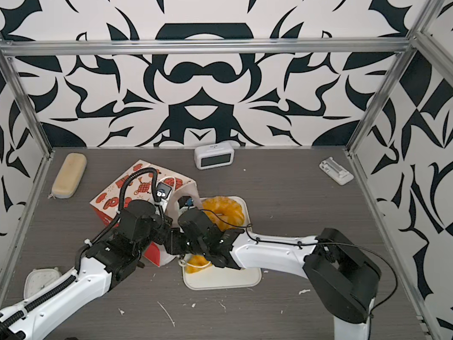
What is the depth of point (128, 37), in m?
0.95
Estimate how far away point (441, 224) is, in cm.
84.8
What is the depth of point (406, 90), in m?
1.00
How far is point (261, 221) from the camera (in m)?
1.03
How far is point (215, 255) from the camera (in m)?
0.68
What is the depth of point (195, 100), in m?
1.11
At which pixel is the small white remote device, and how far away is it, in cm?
(339, 173), 113.5 cm
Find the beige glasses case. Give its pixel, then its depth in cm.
(70, 173), 110.8 cm
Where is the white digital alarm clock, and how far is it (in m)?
(222, 155), 1.121 m
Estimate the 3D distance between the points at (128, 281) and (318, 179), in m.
0.82
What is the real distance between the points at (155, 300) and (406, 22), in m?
1.05
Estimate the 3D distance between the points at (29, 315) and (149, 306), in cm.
45.3
